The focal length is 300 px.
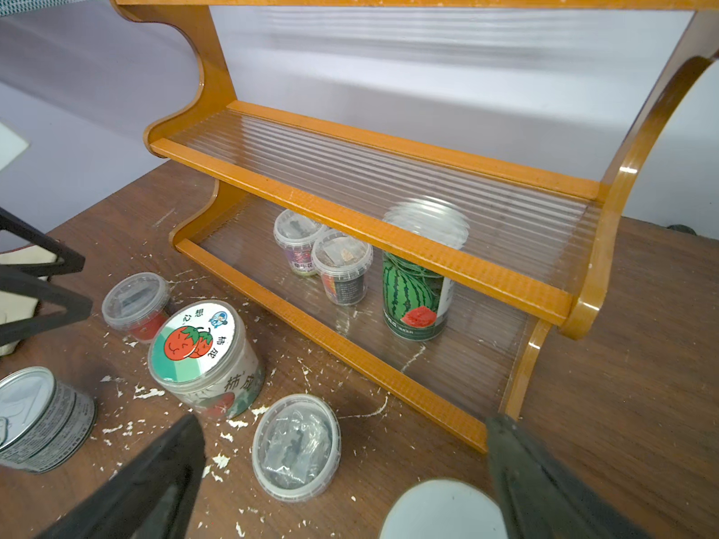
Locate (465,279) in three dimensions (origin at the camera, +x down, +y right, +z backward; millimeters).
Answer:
(6, 71, -209)

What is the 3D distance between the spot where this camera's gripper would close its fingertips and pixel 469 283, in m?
0.14

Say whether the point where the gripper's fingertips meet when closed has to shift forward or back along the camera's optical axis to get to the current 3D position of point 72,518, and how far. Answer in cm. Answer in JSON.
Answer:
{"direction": "back", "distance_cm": 3.9}

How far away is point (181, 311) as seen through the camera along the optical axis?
0.948 feet

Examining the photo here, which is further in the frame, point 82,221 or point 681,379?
point 82,221

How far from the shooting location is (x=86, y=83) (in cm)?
54.4

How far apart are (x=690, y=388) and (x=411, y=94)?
49.5 cm

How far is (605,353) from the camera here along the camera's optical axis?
336 mm

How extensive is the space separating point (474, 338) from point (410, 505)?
20.4 cm

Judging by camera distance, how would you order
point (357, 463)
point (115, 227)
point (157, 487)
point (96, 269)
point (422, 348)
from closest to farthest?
1. point (157, 487)
2. point (357, 463)
3. point (422, 348)
4. point (96, 269)
5. point (115, 227)

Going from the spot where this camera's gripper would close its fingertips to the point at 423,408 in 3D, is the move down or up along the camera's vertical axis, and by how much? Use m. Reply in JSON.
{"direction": "down", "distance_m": 0.071}

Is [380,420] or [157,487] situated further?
[380,420]

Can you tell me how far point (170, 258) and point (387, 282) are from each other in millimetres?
367

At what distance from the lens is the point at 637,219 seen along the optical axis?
1.522 ft

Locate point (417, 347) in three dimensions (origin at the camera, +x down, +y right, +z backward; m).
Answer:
(0.082, 0.064, -0.347)

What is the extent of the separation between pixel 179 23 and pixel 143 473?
0.43m

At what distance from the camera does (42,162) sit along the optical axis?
0.53 meters

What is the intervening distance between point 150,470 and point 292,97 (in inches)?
28.09

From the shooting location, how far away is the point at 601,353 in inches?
13.24

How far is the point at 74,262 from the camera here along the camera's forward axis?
0.26 metres

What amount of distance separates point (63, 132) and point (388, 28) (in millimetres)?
628

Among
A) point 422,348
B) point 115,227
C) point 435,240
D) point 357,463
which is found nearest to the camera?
point 435,240

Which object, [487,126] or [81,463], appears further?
[487,126]

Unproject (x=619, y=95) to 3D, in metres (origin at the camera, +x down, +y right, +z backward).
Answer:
(-0.203, 0.324, -0.393)

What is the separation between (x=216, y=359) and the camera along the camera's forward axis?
0.26m

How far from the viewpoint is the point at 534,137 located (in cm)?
46.7

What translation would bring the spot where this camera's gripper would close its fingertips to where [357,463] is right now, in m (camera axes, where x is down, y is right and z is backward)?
(0.116, 0.002, -0.184)
